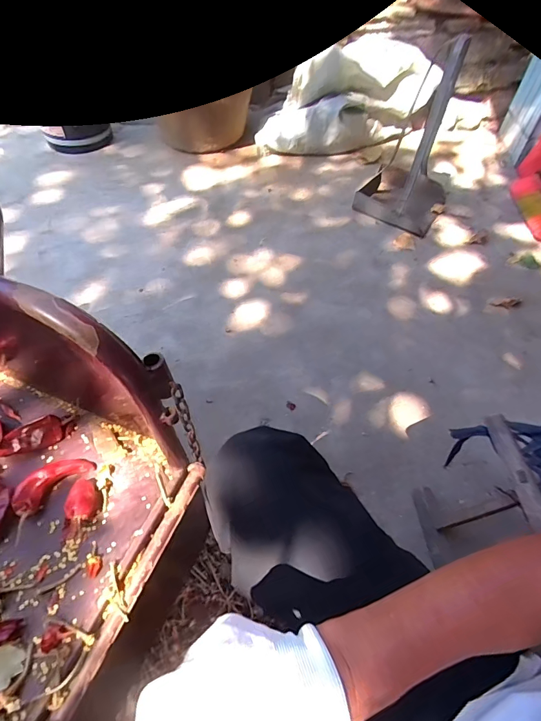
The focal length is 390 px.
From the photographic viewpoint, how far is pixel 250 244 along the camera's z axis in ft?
4.275

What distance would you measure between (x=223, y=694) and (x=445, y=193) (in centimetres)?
159.4

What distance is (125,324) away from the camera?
1126mm

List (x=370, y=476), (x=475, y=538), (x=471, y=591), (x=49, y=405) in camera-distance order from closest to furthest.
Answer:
(x=471, y=591) < (x=49, y=405) < (x=475, y=538) < (x=370, y=476)

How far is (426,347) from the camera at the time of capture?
1.044 metres

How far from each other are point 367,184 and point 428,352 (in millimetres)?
699

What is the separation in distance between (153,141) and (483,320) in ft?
4.754

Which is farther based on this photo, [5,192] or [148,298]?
[5,192]

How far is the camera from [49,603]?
352 mm

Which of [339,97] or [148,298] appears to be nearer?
[148,298]

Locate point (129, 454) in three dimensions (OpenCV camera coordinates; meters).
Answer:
(-0.154, 0.103, 0.430)

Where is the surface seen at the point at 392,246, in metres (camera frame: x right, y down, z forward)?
(0.403, -0.380, 1.307)

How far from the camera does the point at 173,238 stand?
130.5 cm

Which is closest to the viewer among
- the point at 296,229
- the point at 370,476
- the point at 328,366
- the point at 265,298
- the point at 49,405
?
the point at 49,405

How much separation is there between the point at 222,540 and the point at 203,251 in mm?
1021

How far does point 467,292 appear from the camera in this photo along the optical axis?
117.9 cm

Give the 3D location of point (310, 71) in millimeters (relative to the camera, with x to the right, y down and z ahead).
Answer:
(149, -1069, 1460)

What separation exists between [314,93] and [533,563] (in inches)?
64.97

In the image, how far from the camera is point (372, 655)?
25.9cm

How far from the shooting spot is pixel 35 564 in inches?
14.58

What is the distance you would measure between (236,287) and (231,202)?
439 millimetres

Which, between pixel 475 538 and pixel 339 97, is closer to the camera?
pixel 475 538

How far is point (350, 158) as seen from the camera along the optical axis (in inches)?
63.81
